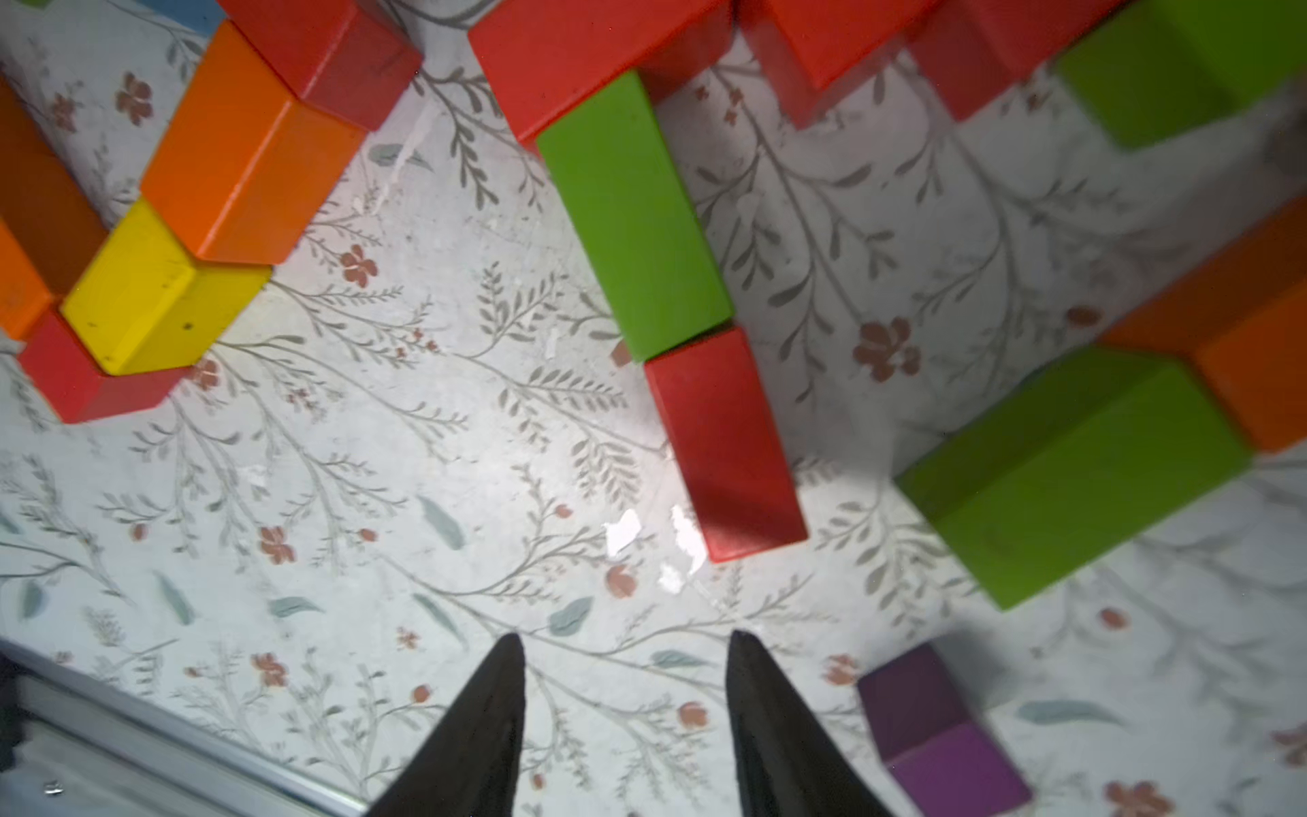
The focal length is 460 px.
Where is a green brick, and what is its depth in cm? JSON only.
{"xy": [634, 219], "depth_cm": 11.5}
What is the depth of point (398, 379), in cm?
17.1
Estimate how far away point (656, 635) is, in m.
0.172
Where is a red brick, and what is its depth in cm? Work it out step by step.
Position in the image: (726, 440)
Edge pixels: (691, 342), (763, 551)
Size in the image = √((763 − 691)² + (551 − 342)²) = 221 px
Real size ≈ 5.8 cm
Depth = focal length × real size / size in the image = 460 × 5.8 / 221 = 12.1 cm
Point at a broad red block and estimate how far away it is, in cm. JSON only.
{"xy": [587, 56], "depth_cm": 11.0}
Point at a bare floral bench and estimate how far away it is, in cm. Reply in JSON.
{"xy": [355, 461], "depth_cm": 18.2}
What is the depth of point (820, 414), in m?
0.145
